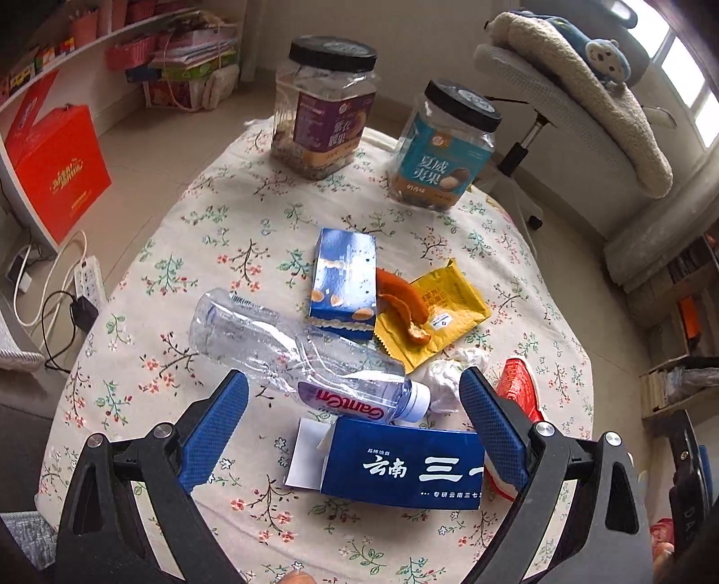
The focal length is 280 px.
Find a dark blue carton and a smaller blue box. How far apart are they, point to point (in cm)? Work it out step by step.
Dark blue carton: pixel (405, 470), depth ≈ 14.8 cm
Smaller blue box: pixel (345, 281), depth ≈ 24.0 cm
Gap across the image ≈ 12.8 cm
Depth gap = 24.0 - 14.8 = 9.2 cm
Distance = sqrt(gap across the image^2 + depth gap^2) = sqrt(12.8^2 + 9.2^2) = 15.8 cm
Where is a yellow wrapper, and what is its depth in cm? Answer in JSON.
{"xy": [434, 312], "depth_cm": 26.6}
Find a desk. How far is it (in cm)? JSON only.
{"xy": [189, 252], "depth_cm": 23.1}
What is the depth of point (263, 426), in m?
0.18
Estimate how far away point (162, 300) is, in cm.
20.4
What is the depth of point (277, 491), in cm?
16.4
